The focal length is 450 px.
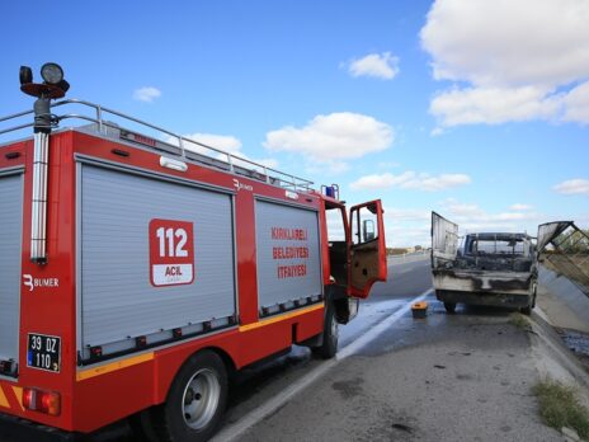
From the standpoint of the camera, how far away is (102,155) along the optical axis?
3433mm

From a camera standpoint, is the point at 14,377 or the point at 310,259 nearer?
the point at 14,377

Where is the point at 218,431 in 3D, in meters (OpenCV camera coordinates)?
(-0.73, 2.02, 4.36)

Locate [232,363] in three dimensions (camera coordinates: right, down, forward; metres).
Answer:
(-0.64, 1.49, 4.72)

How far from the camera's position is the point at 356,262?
8345 millimetres

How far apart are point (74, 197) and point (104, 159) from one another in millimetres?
407

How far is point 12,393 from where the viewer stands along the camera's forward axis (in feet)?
10.8

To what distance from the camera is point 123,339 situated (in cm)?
351

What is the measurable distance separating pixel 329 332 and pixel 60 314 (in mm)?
4810

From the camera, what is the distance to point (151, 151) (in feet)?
12.9

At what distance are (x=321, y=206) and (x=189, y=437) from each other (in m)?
4.48

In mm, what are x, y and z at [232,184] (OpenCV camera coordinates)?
(-682, -400, 5022)

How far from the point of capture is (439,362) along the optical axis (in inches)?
266

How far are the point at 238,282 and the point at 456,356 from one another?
162 inches

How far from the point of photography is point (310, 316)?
664cm

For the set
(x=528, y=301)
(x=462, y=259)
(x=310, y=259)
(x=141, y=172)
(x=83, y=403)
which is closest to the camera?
(x=83, y=403)

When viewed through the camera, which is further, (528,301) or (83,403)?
(528,301)

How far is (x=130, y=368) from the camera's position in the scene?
347 cm

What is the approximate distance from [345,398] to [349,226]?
3706 mm

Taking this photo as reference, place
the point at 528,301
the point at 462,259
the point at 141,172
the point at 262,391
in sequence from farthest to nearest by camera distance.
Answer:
the point at 462,259
the point at 528,301
the point at 262,391
the point at 141,172

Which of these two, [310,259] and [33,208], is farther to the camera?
[310,259]

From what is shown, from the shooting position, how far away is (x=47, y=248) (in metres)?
3.18

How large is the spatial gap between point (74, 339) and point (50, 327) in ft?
0.78
